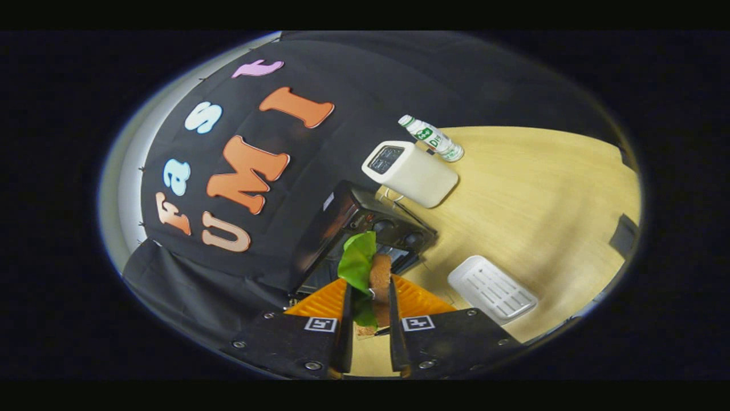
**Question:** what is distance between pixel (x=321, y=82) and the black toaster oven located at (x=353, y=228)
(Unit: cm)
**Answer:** Roughly 61.9 cm.

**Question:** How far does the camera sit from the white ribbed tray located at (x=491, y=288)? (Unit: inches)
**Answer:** Roughly 8.0 in.

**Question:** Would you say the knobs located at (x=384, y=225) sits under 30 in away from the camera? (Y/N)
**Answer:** Y

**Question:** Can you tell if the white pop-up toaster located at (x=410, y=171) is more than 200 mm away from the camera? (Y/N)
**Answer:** Y

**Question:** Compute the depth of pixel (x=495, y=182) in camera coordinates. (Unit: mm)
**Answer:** 292 mm.

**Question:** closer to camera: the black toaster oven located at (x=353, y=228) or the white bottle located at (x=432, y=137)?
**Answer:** The black toaster oven is closest.

